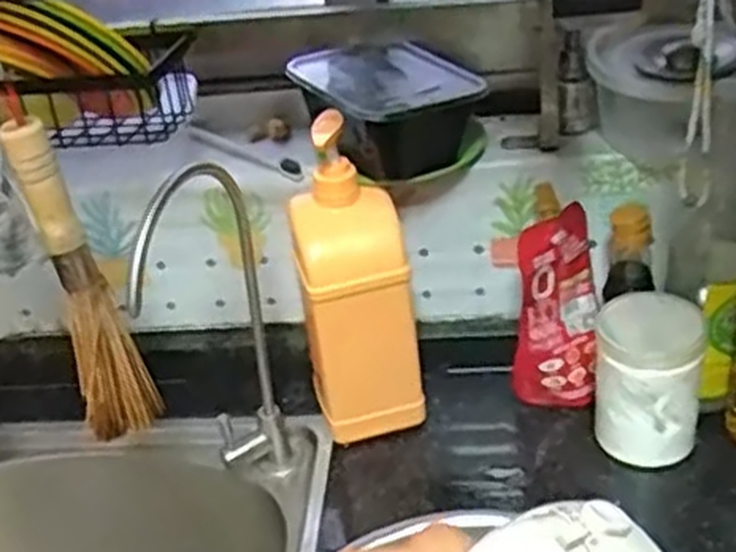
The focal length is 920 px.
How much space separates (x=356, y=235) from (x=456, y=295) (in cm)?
17.1

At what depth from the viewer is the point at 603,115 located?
0.796 meters

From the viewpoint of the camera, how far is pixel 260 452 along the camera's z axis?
810mm

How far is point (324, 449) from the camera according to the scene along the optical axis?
81.5cm

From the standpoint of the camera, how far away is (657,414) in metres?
0.739

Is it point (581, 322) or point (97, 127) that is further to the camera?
point (581, 322)

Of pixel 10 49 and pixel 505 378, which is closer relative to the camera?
pixel 10 49

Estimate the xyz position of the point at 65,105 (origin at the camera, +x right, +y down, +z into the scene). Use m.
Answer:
(-0.231, -0.130, 0.704)

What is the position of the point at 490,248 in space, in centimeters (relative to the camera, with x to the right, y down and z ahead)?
(11.0, -2.5, 83.2)

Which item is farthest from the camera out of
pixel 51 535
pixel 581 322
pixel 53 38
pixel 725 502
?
pixel 51 535

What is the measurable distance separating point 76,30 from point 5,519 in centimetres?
50.3

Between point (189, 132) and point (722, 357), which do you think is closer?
point (722, 357)

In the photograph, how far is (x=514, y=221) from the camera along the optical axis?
0.817 meters

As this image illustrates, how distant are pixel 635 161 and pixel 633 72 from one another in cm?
8.0

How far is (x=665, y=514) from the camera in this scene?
0.734 m

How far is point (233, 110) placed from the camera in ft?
2.909

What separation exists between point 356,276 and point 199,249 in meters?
0.198

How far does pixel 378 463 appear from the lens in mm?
828

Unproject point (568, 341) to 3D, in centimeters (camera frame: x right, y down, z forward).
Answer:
(17.6, 5.8, 81.3)

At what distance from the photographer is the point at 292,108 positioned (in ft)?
2.864

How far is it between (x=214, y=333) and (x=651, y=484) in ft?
1.380

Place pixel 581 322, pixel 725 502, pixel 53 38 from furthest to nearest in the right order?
pixel 581 322 > pixel 725 502 > pixel 53 38

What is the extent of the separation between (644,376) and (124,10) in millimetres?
543
